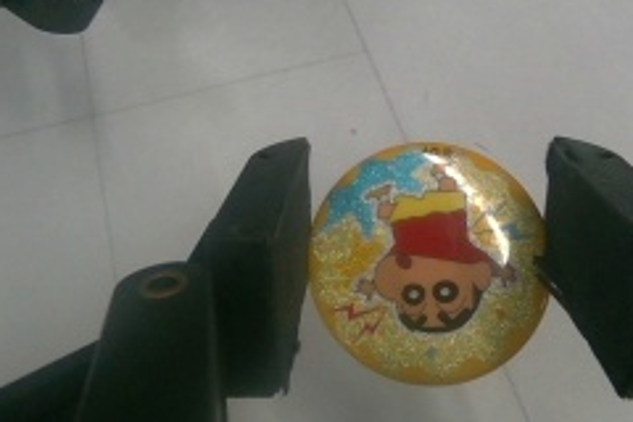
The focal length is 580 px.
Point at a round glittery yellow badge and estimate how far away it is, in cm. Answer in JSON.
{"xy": [428, 291], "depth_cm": 8.2}
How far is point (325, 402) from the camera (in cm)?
14.4
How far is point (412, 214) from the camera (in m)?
0.086
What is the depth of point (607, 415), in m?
0.146
